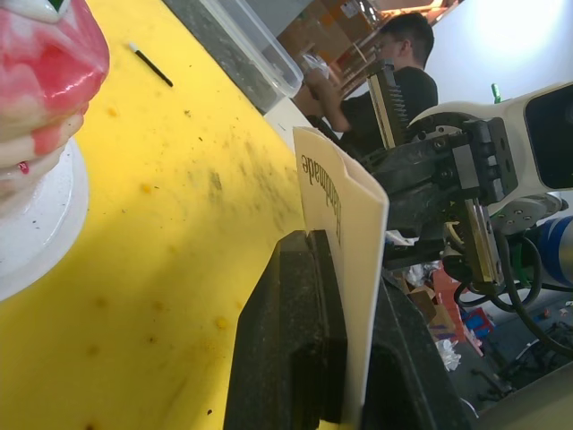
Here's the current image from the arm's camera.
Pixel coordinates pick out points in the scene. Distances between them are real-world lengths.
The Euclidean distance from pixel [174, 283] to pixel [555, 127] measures 0.181 meters.
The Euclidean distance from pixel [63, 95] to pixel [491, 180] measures 0.160 meters.
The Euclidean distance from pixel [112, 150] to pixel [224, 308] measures 0.100 meters.
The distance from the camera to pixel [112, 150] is 0.181 meters.
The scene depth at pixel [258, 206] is 0.271 meters.
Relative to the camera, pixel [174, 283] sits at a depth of 0.164 meters.
